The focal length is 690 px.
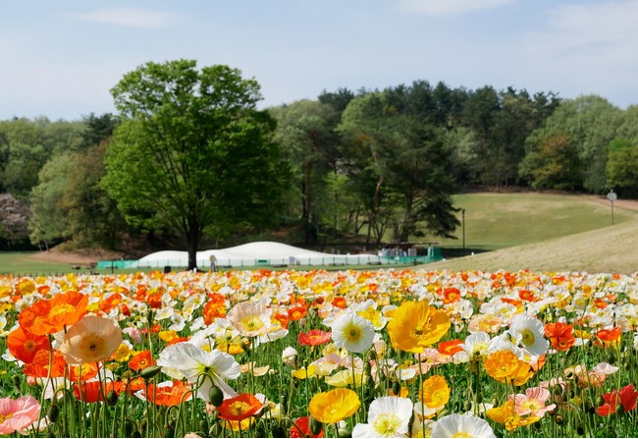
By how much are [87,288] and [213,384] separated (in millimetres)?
5584

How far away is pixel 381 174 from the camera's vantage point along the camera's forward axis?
5606 cm

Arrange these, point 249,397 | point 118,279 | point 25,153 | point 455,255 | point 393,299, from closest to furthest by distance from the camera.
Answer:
point 249,397, point 393,299, point 118,279, point 455,255, point 25,153

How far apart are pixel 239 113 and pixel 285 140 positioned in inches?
840

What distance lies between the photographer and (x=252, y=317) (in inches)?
119

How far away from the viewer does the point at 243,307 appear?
3023 mm

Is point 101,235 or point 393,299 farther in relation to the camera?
point 101,235

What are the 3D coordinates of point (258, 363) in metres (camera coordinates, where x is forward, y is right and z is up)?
(4.09, -0.36, -0.86)

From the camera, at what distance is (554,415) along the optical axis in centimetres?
268

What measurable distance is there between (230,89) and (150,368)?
32893 mm

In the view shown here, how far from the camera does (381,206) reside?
192 ft

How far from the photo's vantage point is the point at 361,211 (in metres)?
66.6

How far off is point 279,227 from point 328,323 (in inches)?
2232

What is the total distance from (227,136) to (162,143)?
10.1 feet

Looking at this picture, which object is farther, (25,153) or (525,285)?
(25,153)

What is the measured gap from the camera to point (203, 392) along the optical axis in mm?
2029

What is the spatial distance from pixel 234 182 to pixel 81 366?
30043 millimetres

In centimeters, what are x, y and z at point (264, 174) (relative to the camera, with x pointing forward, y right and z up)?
(3372, -267, 221)

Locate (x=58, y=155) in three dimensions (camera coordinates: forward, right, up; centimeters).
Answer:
(7019, -2654, 650)

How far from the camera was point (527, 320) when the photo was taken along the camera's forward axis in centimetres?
272

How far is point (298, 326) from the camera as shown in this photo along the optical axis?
5719 millimetres

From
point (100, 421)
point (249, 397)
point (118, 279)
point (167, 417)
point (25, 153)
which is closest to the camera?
point (249, 397)

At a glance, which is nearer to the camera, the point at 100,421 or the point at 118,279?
the point at 100,421
